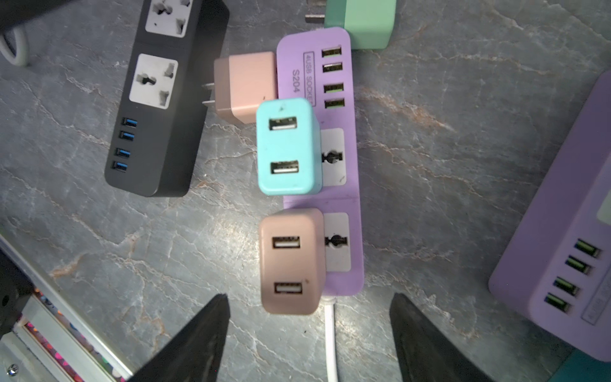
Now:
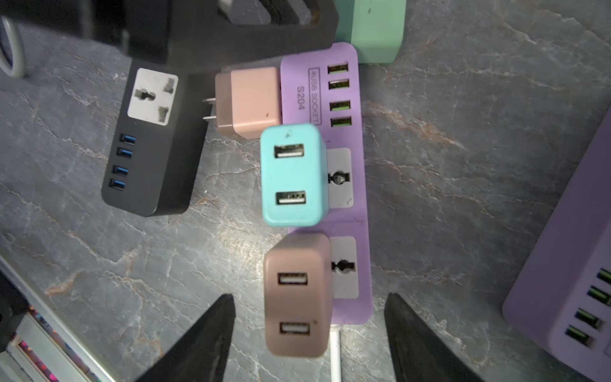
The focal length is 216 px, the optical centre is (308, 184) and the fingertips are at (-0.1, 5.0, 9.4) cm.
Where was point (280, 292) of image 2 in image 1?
[274, 255]
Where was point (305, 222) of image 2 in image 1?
[298, 190]
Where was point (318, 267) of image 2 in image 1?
[310, 231]
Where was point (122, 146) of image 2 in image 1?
[124, 130]
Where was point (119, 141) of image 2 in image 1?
[121, 124]
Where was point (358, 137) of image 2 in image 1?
[350, 118]
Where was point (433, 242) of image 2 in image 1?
[423, 221]
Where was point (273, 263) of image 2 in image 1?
[268, 229]
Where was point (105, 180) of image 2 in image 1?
[107, 164]
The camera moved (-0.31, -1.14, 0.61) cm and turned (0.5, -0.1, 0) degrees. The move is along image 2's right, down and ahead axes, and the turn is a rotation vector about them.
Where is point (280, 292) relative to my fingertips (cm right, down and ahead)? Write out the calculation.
In image 1: (274, 255)
Lens distortion: small
Corrected for the turn = (274, 255) rotated by (-0.5, 0.1, 0) degrees = (274, 257)
Shift in y = 257 − 292 = -35 px
Pixels from centre = 257 − 184 = 73 px
Depth = (focal length × move down − pixels from centre × move ahead) ÷ shift = (216 × (-1.14) − 73 × 0.61) ÷ (-35) = (-246.24 − 44.53) ÷ (-35) = -290.77 ÷ (-35) = 8.3 cm
Right of the camera ≈ -1.1 cm
Down from the camera ≈ 3.9 cm
Offset = (right, down, depth) − fingertips = (-1.1, 3.9, 8.3) − (-0.1, 5.0, 9.4) = (-1.0, -1.1, -1.1) cm
Between the fingers? maybe
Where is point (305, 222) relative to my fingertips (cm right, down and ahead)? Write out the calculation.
In image 1: (298, 190)
Lens distortion: small
Corrected for the turn = (298, 190) rotated by (-0.5, 0.1, 0) degrees = (298, 192)
Shift in y = 192 − 222 = -30 px
Pixels from centre = 192 − 184 = 8 px
Depth = (focal length × move down − pixels from centre × move ahead) ÷ shift = (216 × (-1.14) − 8 × 0.61) ÷ (-30) = (-246.24 − 4.88) ÷ (-30) = -251.12 ÷ (-30) = 8.4 cm
Right of the camera = (x − centre x) × depth ÷ focal length = (305 − 308) × 8.4 ÷ 216 = -0.1 cm
Down from the camera = (y − centre y) × depth ÷ focal length = (222 − 184) × 8.4 ÷ 216 = 1.5 cm
Offset = (right, down, depth) − fingertips = (-0.1, 1.5, 8.4) − (-0.1, 5.0, 9.4) = (0.0, -3.5, -1.0) cm
Between the fingers? no
